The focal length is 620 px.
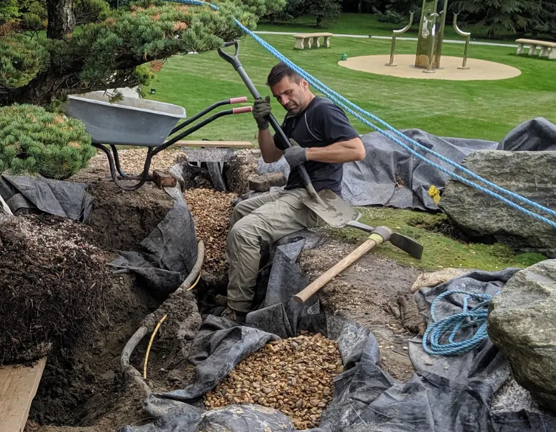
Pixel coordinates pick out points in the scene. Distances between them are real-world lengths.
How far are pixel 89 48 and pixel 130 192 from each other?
1874mm

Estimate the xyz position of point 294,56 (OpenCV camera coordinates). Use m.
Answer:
(0.36, -3.50, 13.48)

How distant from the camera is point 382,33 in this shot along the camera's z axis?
1911cm

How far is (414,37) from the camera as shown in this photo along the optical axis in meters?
18.5

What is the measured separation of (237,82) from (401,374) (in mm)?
8171

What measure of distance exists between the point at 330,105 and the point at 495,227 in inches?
68.3

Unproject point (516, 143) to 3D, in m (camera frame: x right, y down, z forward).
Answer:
(2.18, -0.67, 5.65)

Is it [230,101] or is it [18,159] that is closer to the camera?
[18,159]

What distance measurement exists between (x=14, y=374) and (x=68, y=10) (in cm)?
205

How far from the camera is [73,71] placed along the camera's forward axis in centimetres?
342

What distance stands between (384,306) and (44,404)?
2037 millimetres

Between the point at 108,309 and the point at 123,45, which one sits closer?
the point at 123,45

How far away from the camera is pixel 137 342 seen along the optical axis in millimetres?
3780

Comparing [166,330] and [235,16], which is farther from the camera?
[166,330]

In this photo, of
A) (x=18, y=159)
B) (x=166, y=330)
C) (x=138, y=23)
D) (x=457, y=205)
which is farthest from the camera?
(x=457, y=205)

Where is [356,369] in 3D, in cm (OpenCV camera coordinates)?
(37, 72, 291)

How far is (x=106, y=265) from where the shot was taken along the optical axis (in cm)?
421

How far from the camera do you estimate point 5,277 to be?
320cm

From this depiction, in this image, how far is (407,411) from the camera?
2.59 metres

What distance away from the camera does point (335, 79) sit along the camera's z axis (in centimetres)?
1121

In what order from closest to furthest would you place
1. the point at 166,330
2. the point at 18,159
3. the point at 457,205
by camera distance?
the point at 18,159
the point at 166,330
the point at 457,205

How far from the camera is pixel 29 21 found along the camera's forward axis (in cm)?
369

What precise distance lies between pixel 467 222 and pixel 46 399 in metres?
3.31
